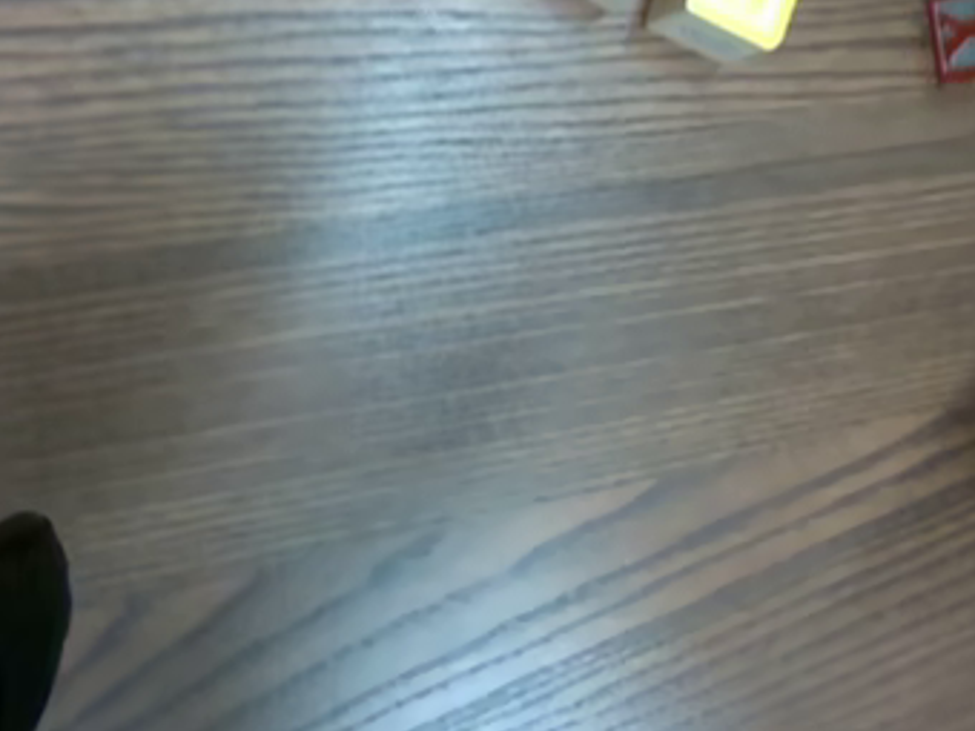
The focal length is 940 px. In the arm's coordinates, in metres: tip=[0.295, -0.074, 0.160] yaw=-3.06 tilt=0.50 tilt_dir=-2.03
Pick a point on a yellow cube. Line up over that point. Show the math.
Yellow cube: at (721, 10)
Where the gripper would land: (370, 341)
Offset right in the picture ~ 0.091 m
Offset up in the picture ~ 0.091 m
Picture right, in the arm's axes = (cos(yaw), sin(yaw)) = (cos(-3.06), sin(-3.06)) = (-0.997, -0.082)
Picture up, in the arm's axes = (-sin(yaw), cos(yaw)) = (0.082, -0.997)
Move = offset right * picture right + offset up * picture up = 0.091 * (-0.997, -0.082) + 0.091 * (0.082, -0.997) = (-0.083, -0.098) m
Goal = tip + move = (0.295, -0.074) + (-0.083, -0.098) = (0.212, -0.172) m
Distance to move = sqrt((-0.083)**2 + (-0.098)**2) = 0.128 m
Lined up before the move (within 0.02 m)? 0.128 >= 0.02, so no
